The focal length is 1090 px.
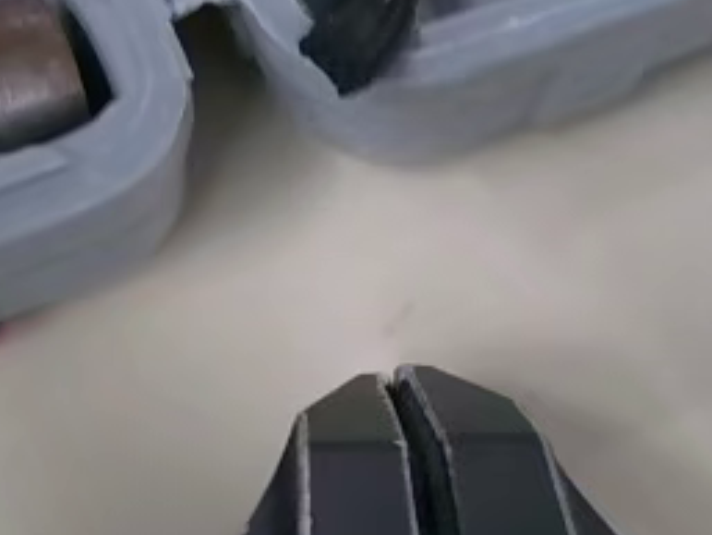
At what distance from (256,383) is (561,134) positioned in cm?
4.7

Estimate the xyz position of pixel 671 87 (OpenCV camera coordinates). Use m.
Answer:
(0.038, -0.022, 0.134)

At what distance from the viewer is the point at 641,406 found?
116 millimetres

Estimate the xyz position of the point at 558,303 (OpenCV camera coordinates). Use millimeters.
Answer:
(22, 4, 121)

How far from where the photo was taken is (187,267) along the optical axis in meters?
0.120

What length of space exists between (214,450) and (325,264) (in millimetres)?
25

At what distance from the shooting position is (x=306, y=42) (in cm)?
10.9

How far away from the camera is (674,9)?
0.119 m

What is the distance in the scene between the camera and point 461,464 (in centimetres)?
7.7

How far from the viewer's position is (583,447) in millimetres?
113

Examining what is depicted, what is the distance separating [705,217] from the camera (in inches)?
5.00

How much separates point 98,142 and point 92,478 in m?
0.034

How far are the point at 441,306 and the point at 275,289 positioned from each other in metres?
0.018

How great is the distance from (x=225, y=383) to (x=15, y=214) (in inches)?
1.11

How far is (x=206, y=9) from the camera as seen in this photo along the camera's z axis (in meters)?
0.126

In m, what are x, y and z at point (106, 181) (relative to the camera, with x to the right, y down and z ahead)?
(-0.024, -0.008, 0.103)

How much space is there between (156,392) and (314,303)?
0.020 meters

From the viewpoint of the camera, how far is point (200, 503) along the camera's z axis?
4.24 inches
